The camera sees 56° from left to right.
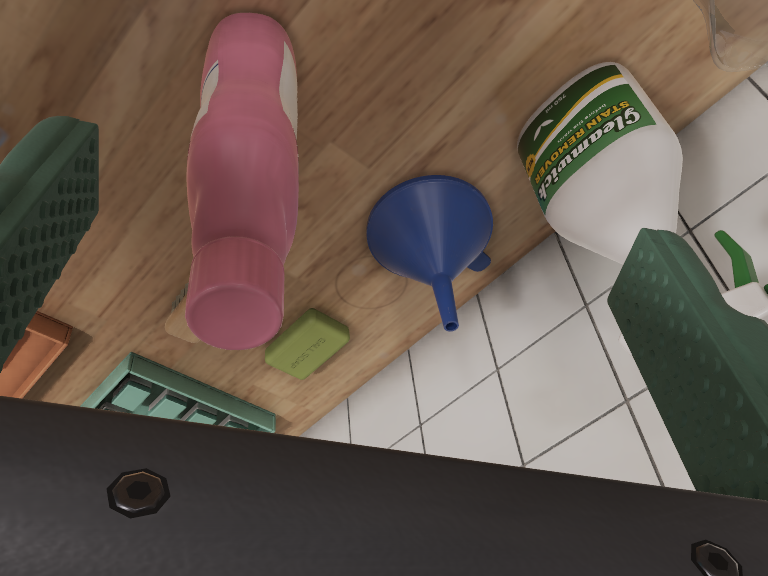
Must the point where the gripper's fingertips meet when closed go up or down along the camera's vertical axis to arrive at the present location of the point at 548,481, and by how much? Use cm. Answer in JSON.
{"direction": "down", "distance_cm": 3.3}

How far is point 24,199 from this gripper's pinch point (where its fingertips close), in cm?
6.7

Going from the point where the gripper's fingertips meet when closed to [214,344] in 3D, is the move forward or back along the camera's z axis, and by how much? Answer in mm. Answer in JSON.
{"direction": "forward", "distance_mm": 226}

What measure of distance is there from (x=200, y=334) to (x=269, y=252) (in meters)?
0.06

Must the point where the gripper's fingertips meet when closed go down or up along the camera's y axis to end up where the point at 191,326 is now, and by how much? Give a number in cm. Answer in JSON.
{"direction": "down", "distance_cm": 3.4}

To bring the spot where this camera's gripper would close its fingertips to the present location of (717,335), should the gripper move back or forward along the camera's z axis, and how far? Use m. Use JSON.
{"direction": "back", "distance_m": 0.028}

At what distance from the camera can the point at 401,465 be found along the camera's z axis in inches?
2.61

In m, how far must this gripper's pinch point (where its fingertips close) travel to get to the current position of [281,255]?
0.26

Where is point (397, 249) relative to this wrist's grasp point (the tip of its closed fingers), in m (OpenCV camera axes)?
(0.014, -0.019, 0.475)

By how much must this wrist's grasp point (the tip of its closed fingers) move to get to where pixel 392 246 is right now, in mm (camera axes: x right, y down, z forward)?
(9, -22, 478)

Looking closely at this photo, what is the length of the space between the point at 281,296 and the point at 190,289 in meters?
0.04

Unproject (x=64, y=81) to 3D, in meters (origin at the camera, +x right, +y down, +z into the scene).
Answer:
(-0.235, -0.152, 0.535)

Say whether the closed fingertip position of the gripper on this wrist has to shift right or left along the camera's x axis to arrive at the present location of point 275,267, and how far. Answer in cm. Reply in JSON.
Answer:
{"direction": "left", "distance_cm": 5.4}

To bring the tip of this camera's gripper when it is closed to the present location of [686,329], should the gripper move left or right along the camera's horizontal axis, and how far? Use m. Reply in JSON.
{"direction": "right", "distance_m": 0.056}

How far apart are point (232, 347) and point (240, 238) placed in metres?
0.06

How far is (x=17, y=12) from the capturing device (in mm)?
498

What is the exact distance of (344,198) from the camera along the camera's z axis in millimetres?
631

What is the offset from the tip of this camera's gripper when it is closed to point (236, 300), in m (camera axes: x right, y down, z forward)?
(-0.071, 0.021, 0.206)

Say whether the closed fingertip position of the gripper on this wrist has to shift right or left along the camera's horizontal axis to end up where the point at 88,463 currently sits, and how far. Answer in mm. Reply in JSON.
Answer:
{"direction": "left", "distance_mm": 22}

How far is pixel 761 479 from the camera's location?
0.342ft
